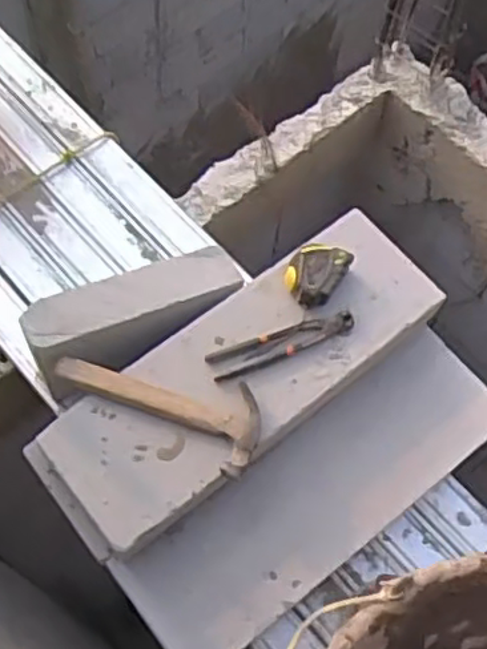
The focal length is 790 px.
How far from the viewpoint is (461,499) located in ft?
3.805

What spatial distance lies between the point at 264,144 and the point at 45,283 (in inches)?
18.99

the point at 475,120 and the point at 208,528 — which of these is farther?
the point at 475,120

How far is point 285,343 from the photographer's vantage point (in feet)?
3.574

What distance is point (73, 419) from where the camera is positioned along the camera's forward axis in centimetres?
103.7

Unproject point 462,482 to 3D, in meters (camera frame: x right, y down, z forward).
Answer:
(0.321, 0.232, 1.167)

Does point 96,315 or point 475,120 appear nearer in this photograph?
point 96,315

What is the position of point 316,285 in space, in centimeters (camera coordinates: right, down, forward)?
(10.2, -5.5, 111.3)

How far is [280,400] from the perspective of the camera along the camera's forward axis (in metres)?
1.060

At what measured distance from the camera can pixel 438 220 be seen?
166.4 cm

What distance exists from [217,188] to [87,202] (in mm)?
235

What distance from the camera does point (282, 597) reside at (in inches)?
40.74

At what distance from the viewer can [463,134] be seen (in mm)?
1468

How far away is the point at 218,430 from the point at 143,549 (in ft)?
0.613

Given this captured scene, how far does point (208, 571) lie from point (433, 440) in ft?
1.229

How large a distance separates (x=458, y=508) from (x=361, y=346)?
11.16 inches

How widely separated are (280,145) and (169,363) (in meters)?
0.573

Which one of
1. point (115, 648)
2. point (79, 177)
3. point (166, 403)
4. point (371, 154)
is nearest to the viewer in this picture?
point (166, 403)

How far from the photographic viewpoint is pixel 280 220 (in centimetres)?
161.6

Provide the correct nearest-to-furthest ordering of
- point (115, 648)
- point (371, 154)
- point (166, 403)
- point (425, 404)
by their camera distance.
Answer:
point (166, 403) < point (425, 404) < point (371, 154) < point (115, 648)

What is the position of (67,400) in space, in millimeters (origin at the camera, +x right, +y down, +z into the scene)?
(-269, 117, 1190)

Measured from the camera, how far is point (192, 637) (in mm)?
994

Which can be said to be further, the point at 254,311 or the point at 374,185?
the point at 374,185
